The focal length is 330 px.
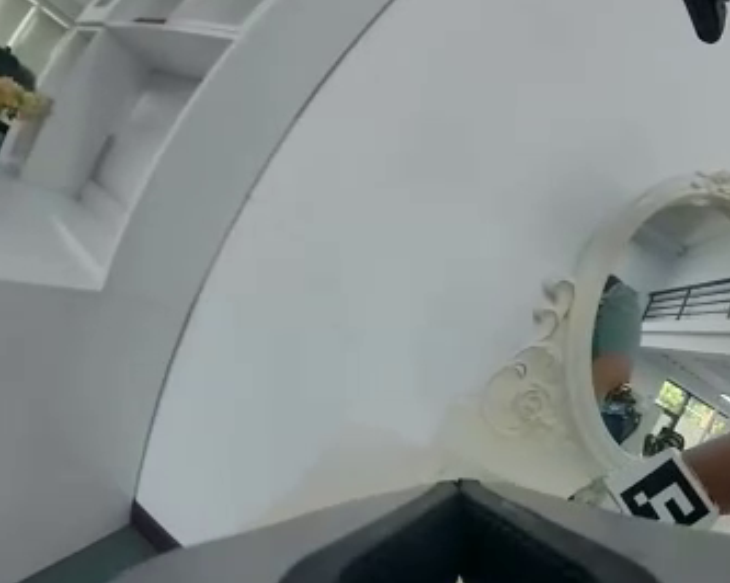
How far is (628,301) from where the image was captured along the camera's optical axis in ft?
1.664

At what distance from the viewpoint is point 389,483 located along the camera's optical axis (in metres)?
0.589

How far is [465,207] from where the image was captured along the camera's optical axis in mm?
608

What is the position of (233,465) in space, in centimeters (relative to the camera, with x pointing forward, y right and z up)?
(70.6, -31.7, -38.8)

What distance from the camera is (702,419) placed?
0.422 m

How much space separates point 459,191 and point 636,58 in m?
0.564

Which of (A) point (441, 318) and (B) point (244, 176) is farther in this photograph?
(B) point (244, 176)

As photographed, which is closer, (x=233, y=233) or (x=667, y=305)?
(x=667, y=305)

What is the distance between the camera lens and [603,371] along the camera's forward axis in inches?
19.78

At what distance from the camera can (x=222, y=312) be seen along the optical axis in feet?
2.468

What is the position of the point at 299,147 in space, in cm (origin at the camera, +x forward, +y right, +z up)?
(74.3, -15.5, 32.2)

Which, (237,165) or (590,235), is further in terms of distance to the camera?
(237,165)

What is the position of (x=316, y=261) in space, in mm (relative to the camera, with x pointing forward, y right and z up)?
(690, -98, 60)

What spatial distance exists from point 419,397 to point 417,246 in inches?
11.33

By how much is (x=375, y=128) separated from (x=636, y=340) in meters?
0.698

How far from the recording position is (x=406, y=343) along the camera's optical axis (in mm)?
611

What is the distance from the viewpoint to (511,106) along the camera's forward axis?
606 millimetres

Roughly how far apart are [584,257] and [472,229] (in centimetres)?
21.6

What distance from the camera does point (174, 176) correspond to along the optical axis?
23.05 inches

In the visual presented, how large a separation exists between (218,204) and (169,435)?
56.8 cm

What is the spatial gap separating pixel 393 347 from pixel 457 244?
22.9cm
